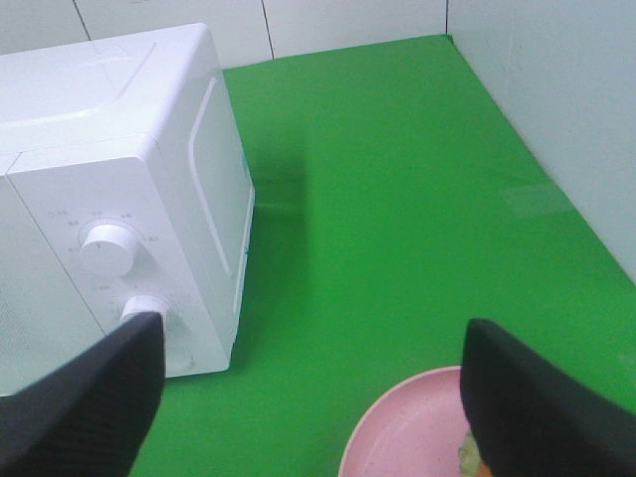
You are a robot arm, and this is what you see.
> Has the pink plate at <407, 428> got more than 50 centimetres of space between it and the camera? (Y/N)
N
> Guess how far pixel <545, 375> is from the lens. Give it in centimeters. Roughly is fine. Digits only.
9
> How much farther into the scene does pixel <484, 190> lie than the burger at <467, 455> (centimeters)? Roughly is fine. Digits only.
24
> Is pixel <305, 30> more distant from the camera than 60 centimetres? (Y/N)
Y
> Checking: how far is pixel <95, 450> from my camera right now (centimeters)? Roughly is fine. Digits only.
7
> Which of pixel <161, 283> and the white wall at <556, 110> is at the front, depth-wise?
pixel <161, 283>
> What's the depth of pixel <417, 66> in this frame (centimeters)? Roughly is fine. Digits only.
87
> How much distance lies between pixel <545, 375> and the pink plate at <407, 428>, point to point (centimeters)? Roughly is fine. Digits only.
32
